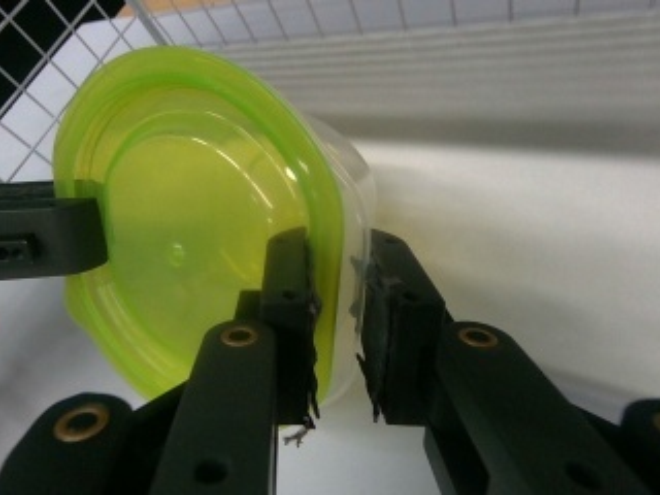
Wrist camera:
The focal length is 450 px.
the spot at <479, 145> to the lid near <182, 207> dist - 12.0 cm
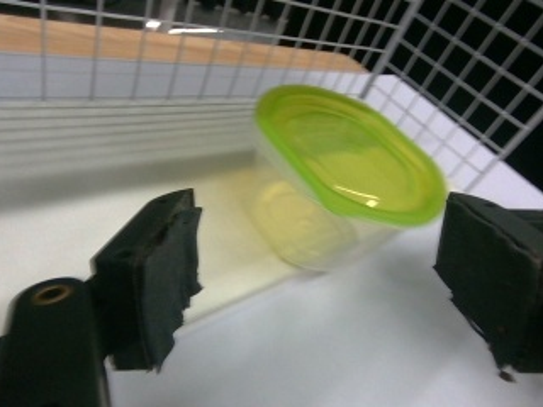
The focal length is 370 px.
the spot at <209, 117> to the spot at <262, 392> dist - 18.3 cm
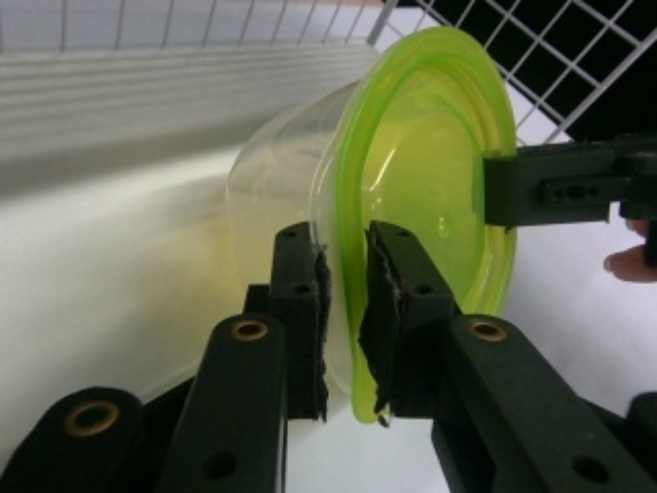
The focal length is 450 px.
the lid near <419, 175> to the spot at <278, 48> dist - 18.7 cm
